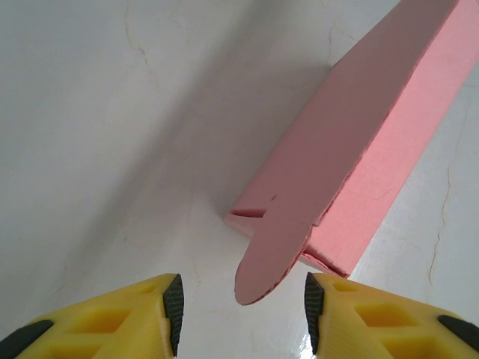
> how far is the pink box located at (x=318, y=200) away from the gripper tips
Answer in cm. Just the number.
3.8
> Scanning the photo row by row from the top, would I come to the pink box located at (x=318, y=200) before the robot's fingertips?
yes
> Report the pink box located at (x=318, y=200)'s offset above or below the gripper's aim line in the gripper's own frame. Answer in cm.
up 2.3
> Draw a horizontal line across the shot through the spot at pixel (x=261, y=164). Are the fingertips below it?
yes
